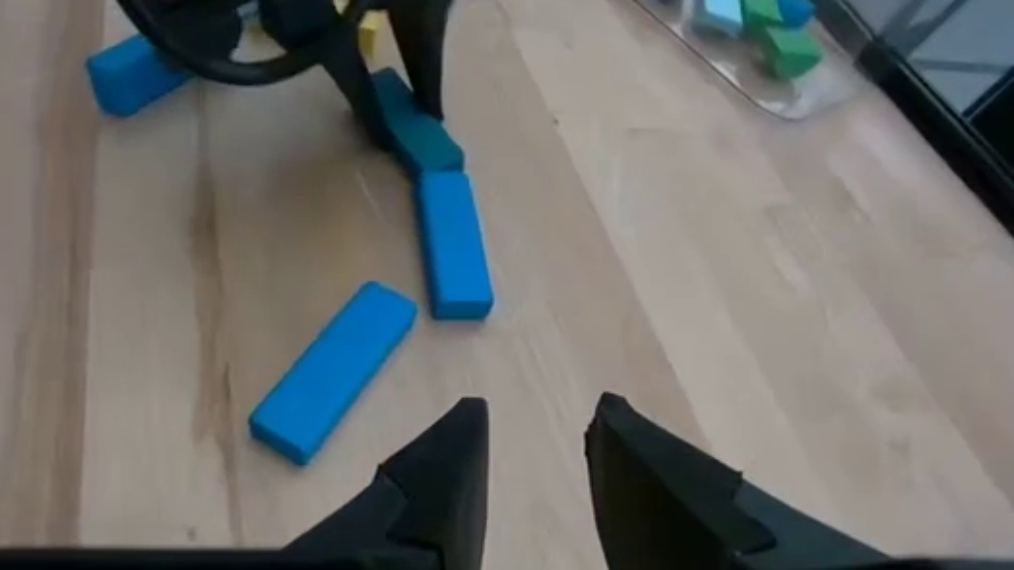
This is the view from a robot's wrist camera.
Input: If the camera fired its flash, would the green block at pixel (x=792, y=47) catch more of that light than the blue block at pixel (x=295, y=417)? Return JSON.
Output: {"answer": "no"}
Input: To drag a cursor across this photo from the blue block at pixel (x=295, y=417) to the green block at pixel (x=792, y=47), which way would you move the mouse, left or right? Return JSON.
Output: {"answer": "right"}
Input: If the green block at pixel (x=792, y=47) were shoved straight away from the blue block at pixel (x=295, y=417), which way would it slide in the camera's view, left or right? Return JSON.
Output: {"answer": "right"}
